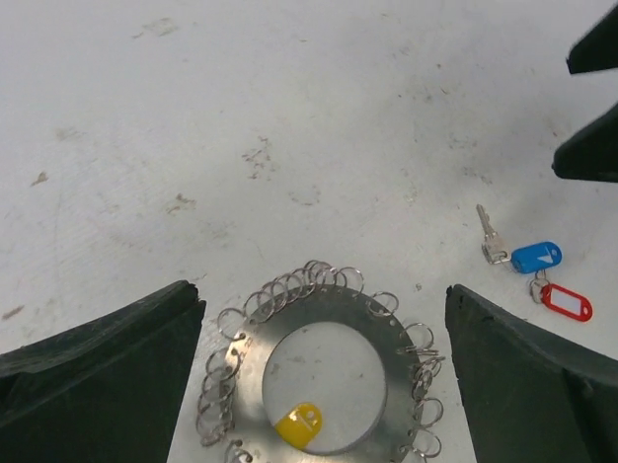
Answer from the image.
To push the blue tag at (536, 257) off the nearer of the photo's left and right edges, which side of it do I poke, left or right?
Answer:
Left
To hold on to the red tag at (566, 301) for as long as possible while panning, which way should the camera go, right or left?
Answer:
Right
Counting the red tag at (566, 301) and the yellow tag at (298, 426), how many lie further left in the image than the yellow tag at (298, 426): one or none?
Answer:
None
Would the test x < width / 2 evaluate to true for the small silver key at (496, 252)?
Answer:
No
